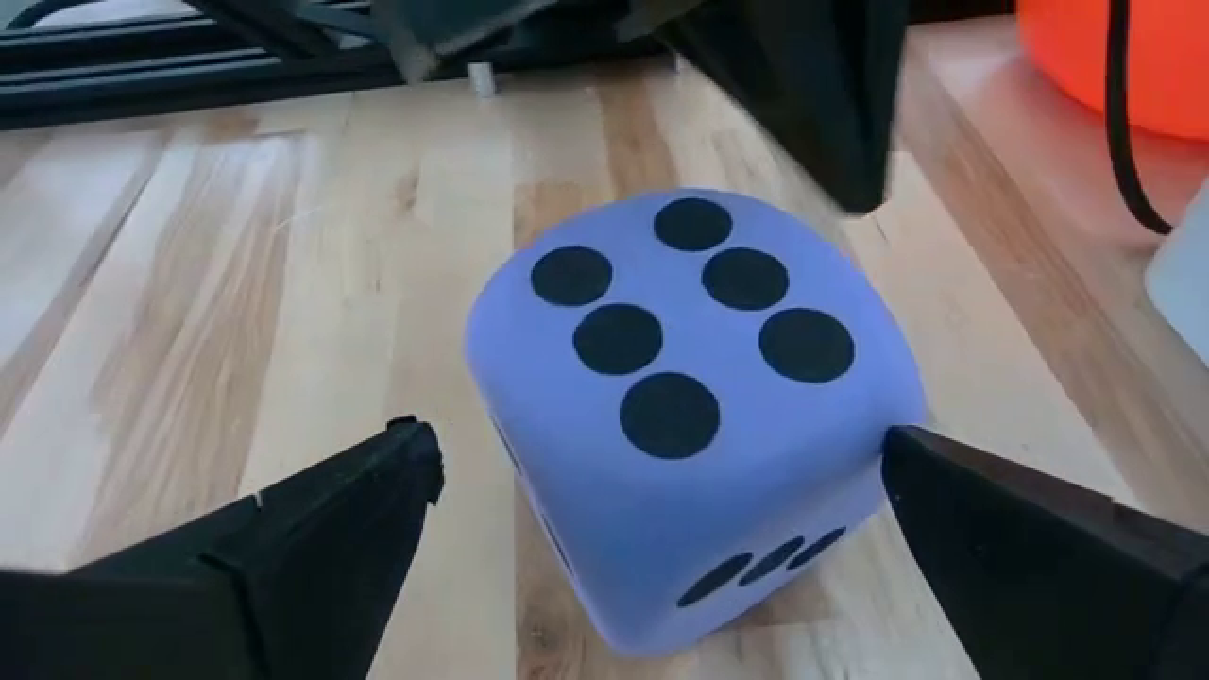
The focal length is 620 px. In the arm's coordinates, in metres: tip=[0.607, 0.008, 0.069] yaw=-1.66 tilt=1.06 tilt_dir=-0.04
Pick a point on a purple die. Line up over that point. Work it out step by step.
Purple die: at (690, 408)
Where the gripper would land: (666, 447)
Error right in the image ≈ 0.004 m
Error up in the image ≈ 0.002 m
Image right, in the arm's axes = (cos(yaw), sin(yaw)) = (cos(-1.66), sin(-1.66)) = (-0.089, -0.996)
Image up, in the arm's axes = (-sin(yaw), cos(yaw)) = (0.996, -0.089)
Move = error right · image right + error up · image up = 0.004 · (-0.089, -0.996) + 0.002 · (0.996, -0.089) = (0.002, -0.004) m
New position = tip + move = (0.607, 0.008) + (0.002, -0.004) = (0.609, 0.004) m
Distance to move = √(0.002² + (-0.004)²) = 0.004 m
Lined up to begin with (within 0.02 m)? 0.004 < 0.02, so yes
